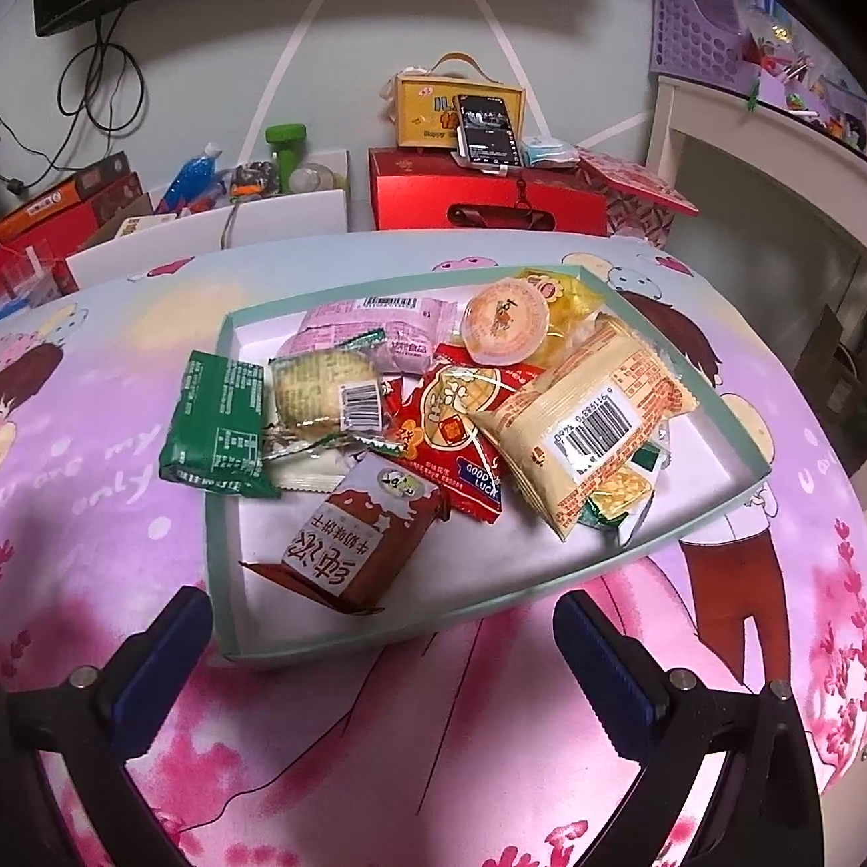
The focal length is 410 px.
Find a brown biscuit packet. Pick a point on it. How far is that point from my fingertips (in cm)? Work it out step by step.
Where the fingertips would meet: pixel (382, 583), depth ≈ 12.9 cm
Brown biscuit packet: pixel (359, 541), depth ≈ 16.0 cm
Ahead = object depth - fingertip depth = 16.0 - 12.9 = 3.1 cm
Right of the fingertips ≈ -0.9 cm
Down from the fingertips ≈ -0.9 cm
Straight-line distance = √(ahead² + right² + down²) = √(3.1² + (-0.9)² + (-0.9)²) = 3.4 cm
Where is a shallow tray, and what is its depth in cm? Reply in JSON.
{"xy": [225, 534], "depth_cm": 18.0}
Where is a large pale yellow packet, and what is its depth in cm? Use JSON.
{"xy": [592, 414], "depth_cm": 14.4}
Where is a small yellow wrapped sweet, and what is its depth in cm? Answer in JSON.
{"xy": [565, 294], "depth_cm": 22.8}
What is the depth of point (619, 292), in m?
0.300
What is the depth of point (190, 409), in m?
0.168
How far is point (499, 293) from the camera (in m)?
0.192
